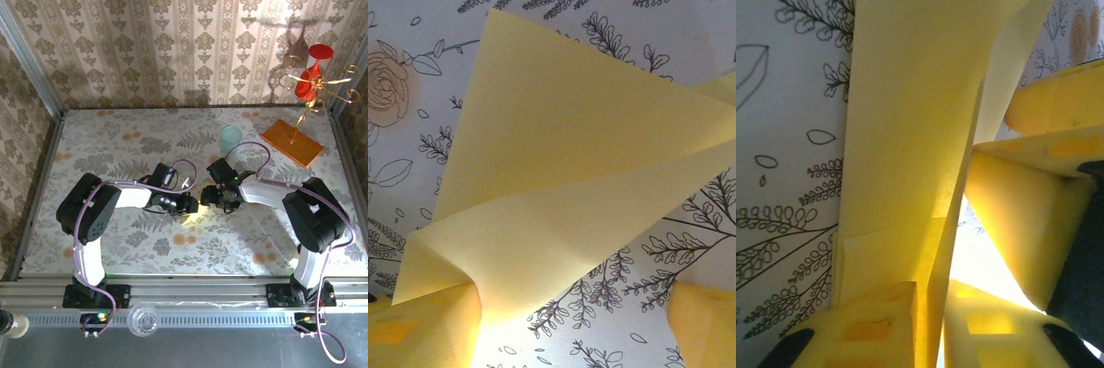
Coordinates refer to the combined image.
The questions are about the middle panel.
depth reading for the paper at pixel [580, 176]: 3.5 inches.
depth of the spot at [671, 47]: 3.0 inches.
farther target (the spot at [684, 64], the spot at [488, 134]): The spot at [488, 134].
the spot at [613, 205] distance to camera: 3.4 inches.
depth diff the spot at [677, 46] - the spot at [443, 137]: -1.2 inches.
